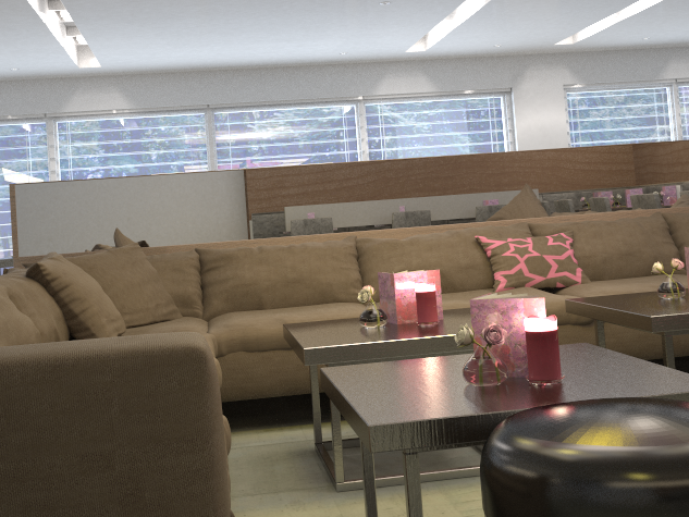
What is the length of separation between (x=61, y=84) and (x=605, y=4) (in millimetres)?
5803

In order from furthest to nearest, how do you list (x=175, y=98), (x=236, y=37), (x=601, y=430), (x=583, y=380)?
1. (x=175, y=98)
2. (x=236, y=37)
3. (x=583, y=380)
4. (x=601, y=430)

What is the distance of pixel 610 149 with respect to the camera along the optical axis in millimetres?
4596

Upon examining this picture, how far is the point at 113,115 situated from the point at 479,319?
30.1ft

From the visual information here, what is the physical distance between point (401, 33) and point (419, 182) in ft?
16.8

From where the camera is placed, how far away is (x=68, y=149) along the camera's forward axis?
10510 millimetres

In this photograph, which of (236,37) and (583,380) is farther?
(236,37)

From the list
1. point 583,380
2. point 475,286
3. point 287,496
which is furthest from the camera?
point 475,286

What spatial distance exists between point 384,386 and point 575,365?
1.38 ft

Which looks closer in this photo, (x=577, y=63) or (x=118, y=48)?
(x=118, y=48)

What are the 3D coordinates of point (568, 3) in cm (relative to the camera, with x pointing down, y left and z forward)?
(-227, -200, 843)

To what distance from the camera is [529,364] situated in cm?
190

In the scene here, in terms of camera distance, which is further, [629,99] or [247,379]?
[629,99]

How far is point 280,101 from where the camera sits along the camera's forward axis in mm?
10830

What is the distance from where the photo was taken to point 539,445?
4.49ft

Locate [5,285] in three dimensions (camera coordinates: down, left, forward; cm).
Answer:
(8, 98, 281)

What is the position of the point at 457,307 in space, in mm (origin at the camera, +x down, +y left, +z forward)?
(182, -427, 3672)

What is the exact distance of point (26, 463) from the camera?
3.75 feet

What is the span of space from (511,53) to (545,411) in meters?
10.0

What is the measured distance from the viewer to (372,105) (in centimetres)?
1112

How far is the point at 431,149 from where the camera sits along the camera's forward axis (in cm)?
1124

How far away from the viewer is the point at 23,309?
281 centimetres

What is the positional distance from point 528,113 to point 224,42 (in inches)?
156
